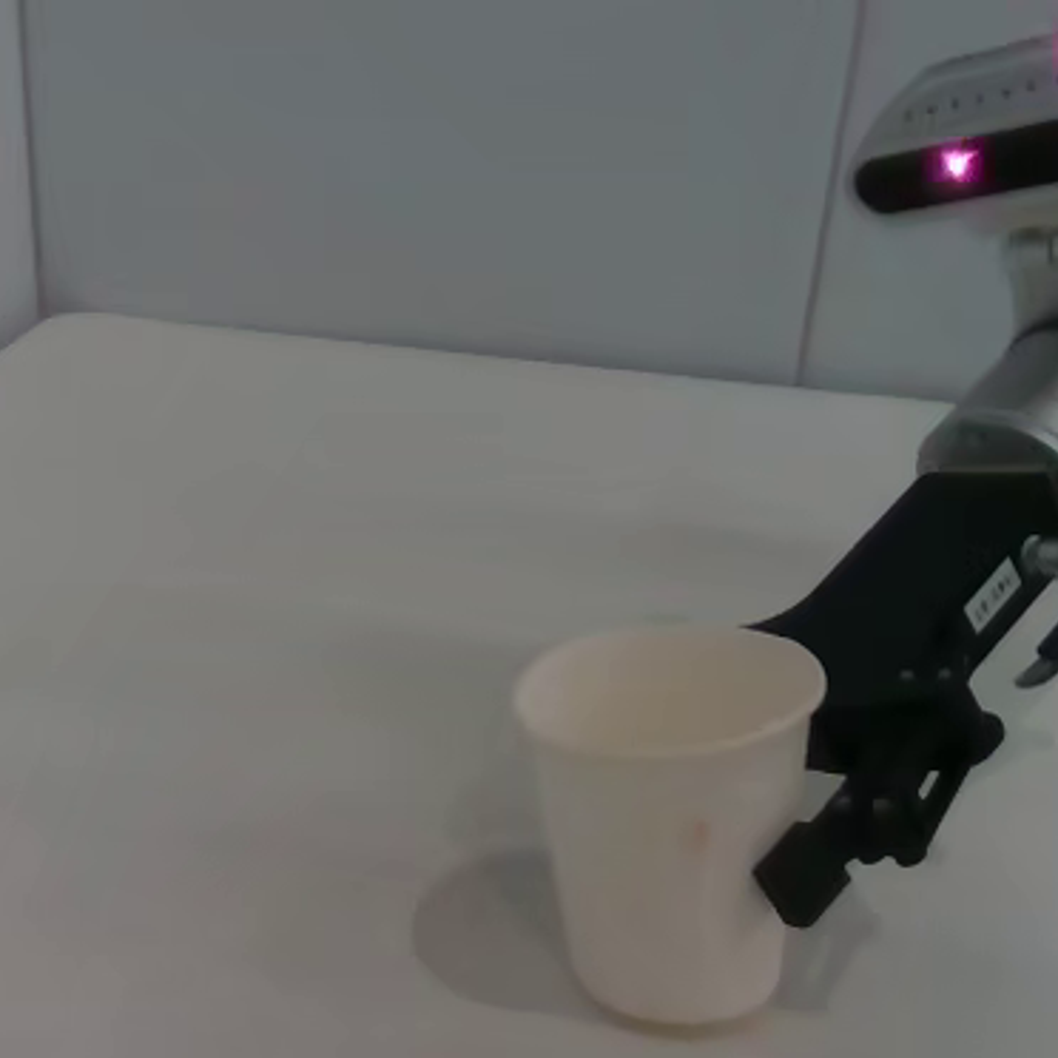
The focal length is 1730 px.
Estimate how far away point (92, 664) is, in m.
0.59
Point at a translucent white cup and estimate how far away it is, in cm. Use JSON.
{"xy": [669, 732], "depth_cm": 42.5}
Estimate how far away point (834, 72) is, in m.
0.78
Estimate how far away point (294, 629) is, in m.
0.62
